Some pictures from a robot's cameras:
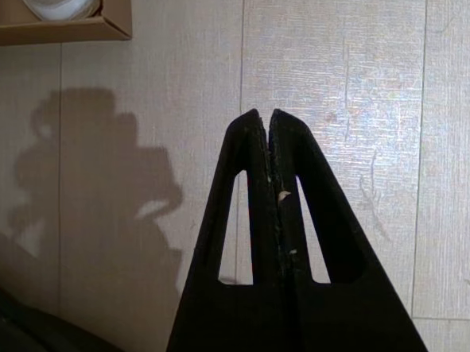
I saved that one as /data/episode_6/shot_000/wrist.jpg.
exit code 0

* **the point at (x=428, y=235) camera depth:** 60.9 cm.
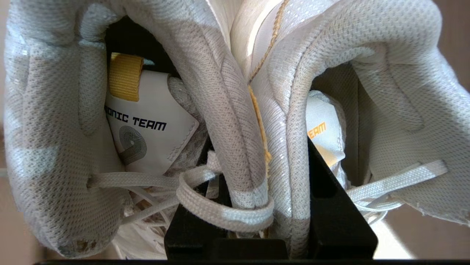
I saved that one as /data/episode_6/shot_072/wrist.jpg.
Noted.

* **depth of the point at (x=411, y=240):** 38.6 cm.
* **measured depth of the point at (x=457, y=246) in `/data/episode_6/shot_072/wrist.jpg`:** 39.0 cm.
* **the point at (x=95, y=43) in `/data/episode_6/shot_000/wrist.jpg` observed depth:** 56.8 cm.
